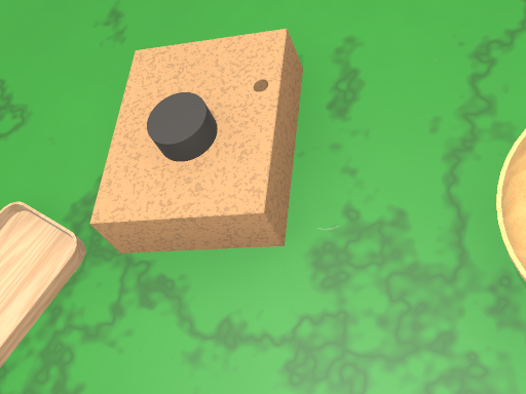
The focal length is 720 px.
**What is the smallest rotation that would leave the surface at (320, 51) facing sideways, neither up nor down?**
~90 deg.

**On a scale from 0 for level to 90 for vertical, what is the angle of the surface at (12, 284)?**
~0 deg.

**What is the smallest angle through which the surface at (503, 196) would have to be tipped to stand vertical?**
~18 deg.

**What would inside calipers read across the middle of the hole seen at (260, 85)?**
~0.8 cm.

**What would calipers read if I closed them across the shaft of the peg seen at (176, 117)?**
~3.3 cm.

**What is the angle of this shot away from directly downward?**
~36 deg.

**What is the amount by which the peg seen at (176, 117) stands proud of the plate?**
~1.6 cm.

